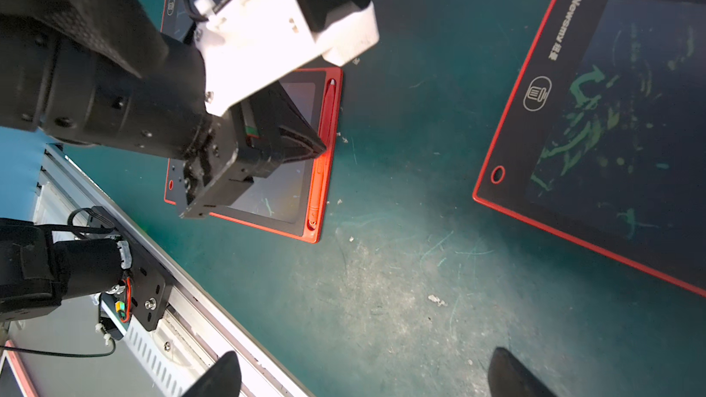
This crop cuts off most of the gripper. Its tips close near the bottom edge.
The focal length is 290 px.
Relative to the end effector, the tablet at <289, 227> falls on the left.
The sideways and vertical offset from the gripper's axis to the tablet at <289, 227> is 6.5 cm left and 5.0 cm down.
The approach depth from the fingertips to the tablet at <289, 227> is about 17.0 cm.
